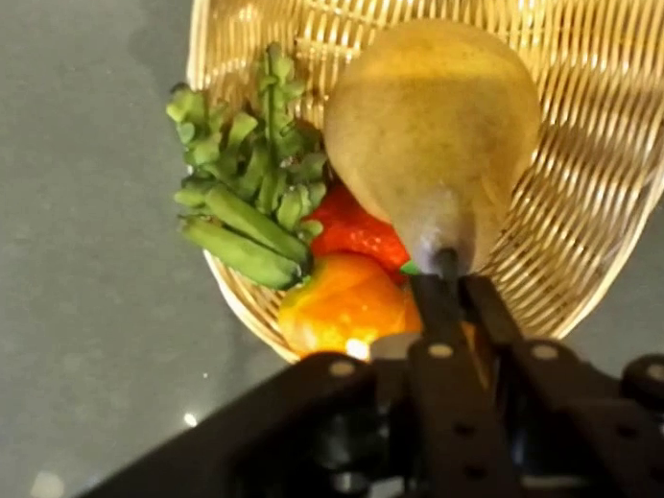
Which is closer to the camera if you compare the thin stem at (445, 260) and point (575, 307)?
The thin stem at (445, 260).
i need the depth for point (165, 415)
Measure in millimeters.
348 mm.
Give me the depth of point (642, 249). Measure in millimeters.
316 mm.
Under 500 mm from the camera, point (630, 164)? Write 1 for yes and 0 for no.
1
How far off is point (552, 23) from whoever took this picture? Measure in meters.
0.262 m.
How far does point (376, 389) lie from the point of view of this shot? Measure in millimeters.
122 mm.
